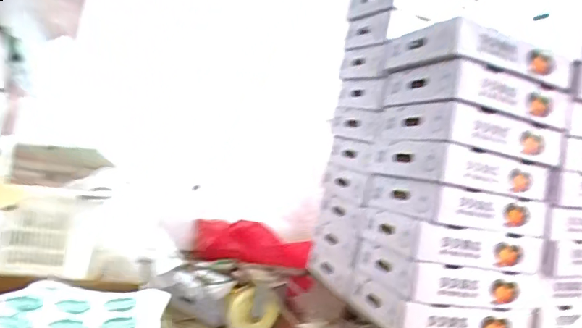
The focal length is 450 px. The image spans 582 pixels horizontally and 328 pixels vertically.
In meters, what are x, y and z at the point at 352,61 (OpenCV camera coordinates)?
(0.169, -0.281, 1.233)

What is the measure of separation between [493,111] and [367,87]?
33.9cm

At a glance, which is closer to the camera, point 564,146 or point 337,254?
point 564,146

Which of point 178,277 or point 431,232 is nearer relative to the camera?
point 431,232

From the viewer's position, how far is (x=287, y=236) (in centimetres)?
223.2

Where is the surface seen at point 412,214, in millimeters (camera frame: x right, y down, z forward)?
(267, 111, 975)

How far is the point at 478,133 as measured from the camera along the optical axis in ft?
3.04

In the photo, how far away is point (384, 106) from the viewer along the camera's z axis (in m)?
1.10

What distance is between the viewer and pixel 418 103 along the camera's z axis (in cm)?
97.7

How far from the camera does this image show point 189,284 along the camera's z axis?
50.00 inches

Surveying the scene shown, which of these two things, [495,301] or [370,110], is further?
[370,110]

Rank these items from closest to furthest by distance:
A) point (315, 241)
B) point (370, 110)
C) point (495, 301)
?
point (495, 301) → point (370, 110) → point (315, 241)

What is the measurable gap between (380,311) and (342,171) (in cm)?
39.2

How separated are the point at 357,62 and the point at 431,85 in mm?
294

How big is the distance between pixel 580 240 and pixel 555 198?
0.12 meters

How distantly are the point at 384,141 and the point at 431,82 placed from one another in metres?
0.19

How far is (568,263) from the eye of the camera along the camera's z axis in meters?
1.05

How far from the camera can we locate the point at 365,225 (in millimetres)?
1125

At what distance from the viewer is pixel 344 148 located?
4.103 feet

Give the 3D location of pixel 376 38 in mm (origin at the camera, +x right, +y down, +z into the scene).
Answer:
(234, -341, 1220)

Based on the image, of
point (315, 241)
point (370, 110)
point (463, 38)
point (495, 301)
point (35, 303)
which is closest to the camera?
point (35, 303)

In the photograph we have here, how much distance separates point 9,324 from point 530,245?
1016 mm

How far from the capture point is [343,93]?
123.2 centimetres
